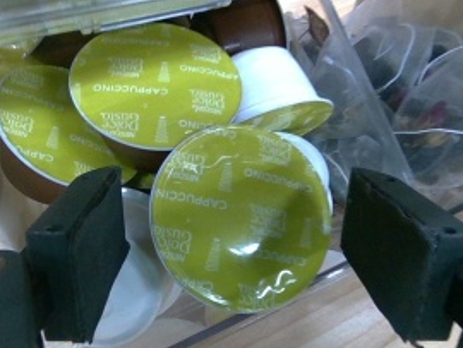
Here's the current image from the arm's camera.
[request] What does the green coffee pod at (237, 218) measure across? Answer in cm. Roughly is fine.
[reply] 5 cm
